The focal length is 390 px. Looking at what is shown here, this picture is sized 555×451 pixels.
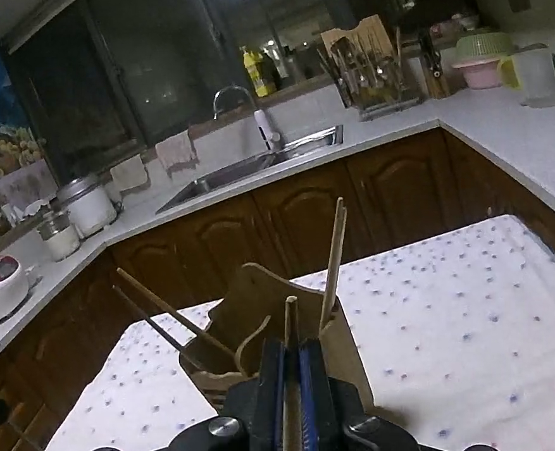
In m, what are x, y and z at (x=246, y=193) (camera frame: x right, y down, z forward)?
(-0.110, -0.115, 1.387)

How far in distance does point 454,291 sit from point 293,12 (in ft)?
5.685

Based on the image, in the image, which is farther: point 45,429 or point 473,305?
point 45,429

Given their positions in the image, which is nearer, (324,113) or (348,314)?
(348,314)

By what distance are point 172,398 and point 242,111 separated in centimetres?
151.4

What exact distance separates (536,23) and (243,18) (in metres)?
1.376

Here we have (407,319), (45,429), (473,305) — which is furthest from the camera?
(45,429)

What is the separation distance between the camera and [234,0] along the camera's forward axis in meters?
1.773

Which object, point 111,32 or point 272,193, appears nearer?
point 272,193

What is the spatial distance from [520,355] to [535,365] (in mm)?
23

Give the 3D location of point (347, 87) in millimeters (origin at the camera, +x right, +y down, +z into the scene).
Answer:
(284, -568, 1515)

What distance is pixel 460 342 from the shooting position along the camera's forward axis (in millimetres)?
379

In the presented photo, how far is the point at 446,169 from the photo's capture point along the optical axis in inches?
48.56

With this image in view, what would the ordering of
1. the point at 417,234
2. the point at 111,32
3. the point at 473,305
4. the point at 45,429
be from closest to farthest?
the point at 473,305, the point at 45,429, the point at 417,234, the point at 111,32

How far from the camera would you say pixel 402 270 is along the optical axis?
22.15 inches

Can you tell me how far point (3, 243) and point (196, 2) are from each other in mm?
1562

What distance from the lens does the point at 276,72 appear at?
1.778 meters

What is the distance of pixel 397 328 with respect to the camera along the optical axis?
0.451m

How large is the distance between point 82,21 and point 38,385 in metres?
2.002

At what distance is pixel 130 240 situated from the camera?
154.3 centimetres

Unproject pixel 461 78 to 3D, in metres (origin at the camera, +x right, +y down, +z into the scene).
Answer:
(0.785, -0.646, 1.464)

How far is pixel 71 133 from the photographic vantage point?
2174mm

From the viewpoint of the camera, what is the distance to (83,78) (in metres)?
2.043
